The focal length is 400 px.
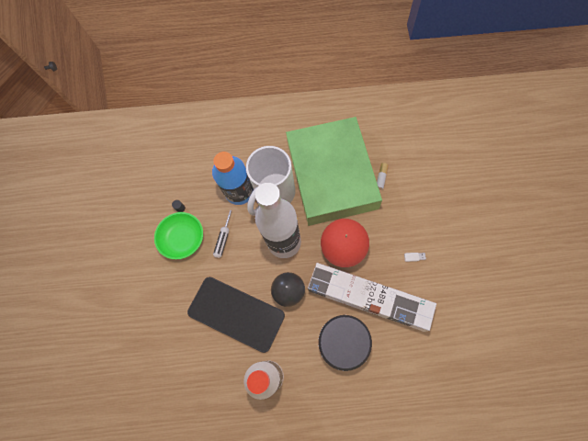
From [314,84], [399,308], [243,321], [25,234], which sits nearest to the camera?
[399,308]

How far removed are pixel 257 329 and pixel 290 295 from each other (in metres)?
0.088

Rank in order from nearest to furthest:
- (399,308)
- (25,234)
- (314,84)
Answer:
(399,308), (25,234), (314,84)

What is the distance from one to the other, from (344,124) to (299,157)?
0.105m

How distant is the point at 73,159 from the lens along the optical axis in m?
0.798

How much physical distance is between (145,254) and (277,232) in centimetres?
29.1

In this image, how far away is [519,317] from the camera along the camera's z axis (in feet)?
2.124

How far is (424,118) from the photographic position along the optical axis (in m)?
0.775

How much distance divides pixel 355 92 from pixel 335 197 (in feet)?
0.839

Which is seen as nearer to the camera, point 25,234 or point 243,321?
point 243,321

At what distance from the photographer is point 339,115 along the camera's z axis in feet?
2.590

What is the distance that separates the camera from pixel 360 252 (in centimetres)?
63.8

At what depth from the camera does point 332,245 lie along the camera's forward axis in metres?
0.638

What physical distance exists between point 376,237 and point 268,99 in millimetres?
353

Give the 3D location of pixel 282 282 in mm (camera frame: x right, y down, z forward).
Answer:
(-17, 99, 640)

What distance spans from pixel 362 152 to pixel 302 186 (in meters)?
0.123

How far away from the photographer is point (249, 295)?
2.247 ft

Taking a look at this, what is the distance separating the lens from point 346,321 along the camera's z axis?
633 millimetres

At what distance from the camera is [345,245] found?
0.631 m

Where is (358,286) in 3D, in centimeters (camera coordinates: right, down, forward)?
(10.6, 10.7, 64.6)

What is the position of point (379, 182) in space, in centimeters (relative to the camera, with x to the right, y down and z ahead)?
(15.8, -7.0, 72.5)

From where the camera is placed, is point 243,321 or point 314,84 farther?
point 314,84
